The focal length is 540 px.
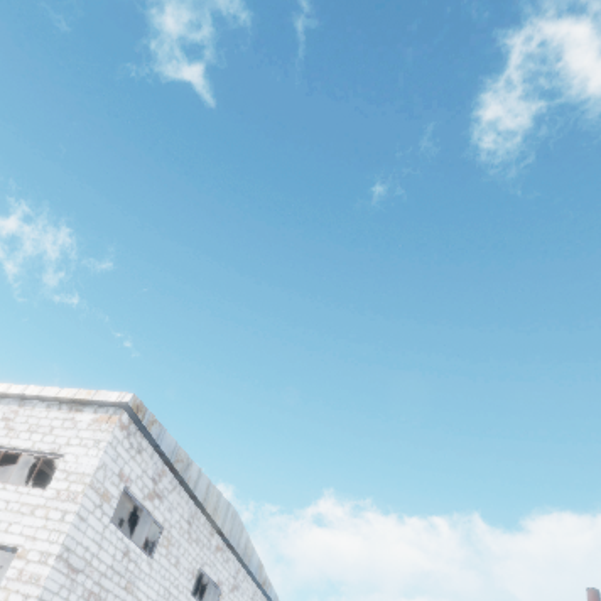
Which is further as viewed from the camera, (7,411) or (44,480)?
(44,480)

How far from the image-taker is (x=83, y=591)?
1154 cm

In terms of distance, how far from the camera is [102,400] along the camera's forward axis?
1345cm

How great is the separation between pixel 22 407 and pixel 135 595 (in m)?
6.30

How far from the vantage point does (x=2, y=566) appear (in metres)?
29.4

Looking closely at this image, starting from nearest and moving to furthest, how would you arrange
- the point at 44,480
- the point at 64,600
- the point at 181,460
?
the point at 64,600 < the point at 181,460 < the point at 44,480

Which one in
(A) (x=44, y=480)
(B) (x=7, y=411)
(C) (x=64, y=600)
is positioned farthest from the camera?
(A) (x=44, y=480)

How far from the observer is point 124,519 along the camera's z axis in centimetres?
2102

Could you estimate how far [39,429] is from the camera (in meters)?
13.5

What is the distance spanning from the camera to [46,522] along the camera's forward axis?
1136 centimetres

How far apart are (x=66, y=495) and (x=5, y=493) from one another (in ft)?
5.96

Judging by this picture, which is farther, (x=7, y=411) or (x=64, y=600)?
(x=7, y=411)

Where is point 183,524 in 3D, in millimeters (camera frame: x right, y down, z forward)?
(-3932, 7559, 16660)

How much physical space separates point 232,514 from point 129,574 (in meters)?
6.96

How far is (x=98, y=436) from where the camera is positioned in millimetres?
12958

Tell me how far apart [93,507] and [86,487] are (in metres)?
0.63

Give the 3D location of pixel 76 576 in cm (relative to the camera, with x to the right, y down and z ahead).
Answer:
(-533, 662, 1133)

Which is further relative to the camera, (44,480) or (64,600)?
(44,480)

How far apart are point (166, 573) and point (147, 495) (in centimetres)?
309

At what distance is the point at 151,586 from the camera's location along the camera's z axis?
47.8ft

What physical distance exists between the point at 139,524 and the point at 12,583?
1242 cm

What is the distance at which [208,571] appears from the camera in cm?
1853

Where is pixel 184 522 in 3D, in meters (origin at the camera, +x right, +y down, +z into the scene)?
(-3.90, 7.55, 16.78)
